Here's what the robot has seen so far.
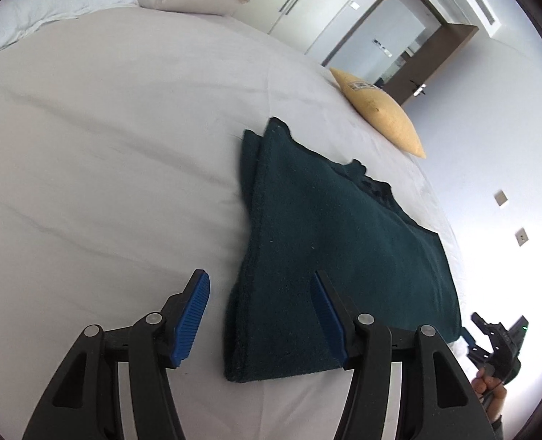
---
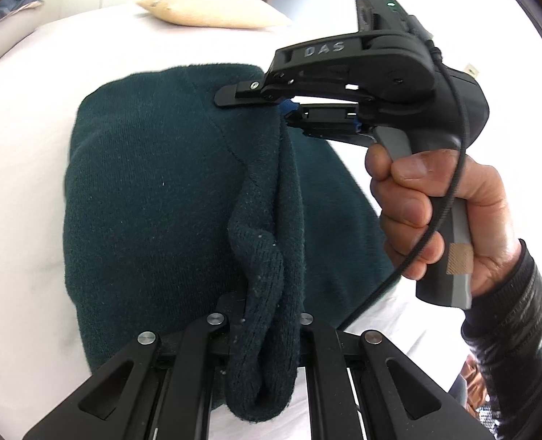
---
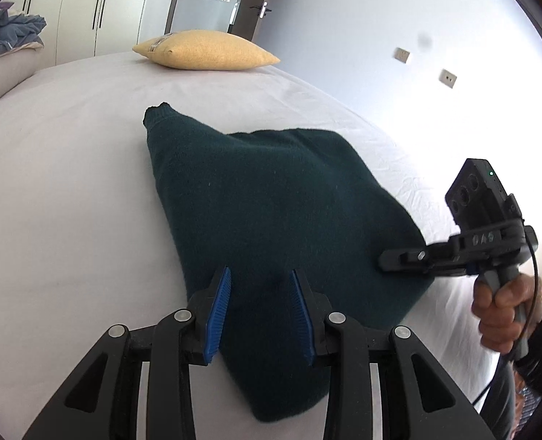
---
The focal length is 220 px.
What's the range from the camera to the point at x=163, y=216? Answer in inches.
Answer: It's 6.4 in away.
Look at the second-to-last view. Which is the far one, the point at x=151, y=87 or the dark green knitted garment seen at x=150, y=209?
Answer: The point at x=151, y=87 is further.
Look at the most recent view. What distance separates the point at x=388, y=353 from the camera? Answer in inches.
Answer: About 2.5 in from the camera.
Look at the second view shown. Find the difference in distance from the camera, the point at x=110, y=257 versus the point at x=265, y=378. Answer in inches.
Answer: Roughly 1.3 in.
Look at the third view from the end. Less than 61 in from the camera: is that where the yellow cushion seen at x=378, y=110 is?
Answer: yes
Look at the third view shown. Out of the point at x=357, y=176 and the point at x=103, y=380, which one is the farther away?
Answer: The point at x=357, y=176 is deeper.
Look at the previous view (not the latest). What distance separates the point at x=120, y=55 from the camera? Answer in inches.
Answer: 10.7 in, roughly.
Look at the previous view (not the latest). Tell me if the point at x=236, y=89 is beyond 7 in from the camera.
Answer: no
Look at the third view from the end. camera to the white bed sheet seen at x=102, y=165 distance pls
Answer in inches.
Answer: The white bed sheet seen at x=102, y=165 sits about 5.3 in away.
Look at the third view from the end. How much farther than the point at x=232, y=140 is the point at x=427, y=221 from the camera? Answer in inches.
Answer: 11.4 in farther.
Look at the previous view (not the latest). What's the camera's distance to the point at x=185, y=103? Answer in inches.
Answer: That's 5.4 in.
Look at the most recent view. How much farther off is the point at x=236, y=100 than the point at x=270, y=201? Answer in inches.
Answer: Approximately 8.7 in.
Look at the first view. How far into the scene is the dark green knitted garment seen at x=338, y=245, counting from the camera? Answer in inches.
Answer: Roughly 8.4 in from the viewpoint.
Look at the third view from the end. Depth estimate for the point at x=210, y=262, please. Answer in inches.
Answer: 5.9 in from the camera.
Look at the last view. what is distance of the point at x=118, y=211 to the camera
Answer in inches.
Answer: Roughly 5.9 in.
